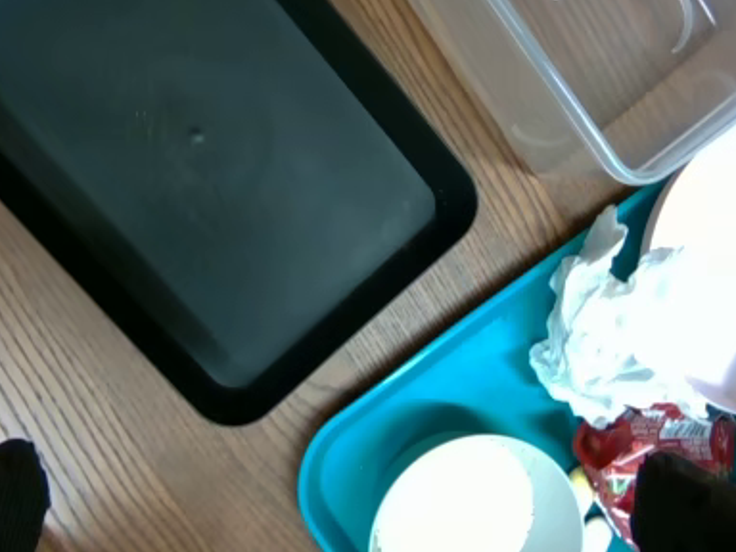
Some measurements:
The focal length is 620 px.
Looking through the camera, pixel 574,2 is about 380 mm away.
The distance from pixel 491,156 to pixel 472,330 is 105 mm.
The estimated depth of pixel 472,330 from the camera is 373 mm.
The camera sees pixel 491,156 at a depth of 375 mm.
